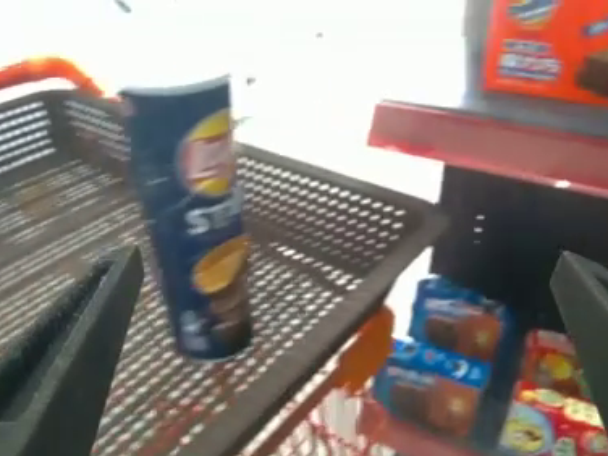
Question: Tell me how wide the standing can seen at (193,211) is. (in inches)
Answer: 2.2in

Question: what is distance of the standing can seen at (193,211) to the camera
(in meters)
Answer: I'd say 0.295m.

